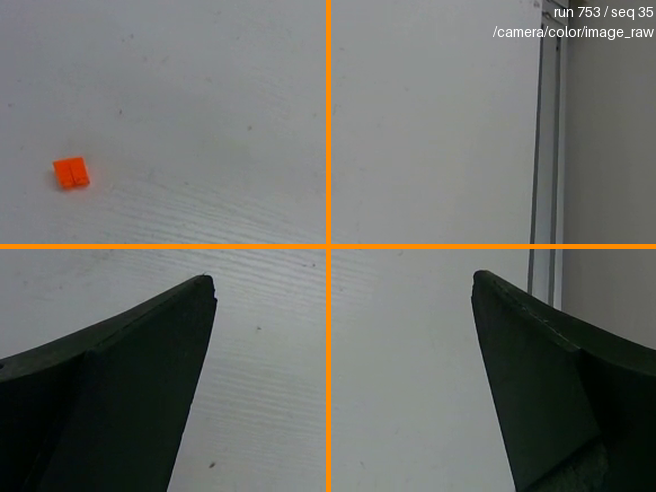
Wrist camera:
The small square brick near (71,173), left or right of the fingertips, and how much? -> Left 16.6cm.
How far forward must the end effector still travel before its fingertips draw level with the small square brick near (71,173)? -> Approx. 11.2cm.
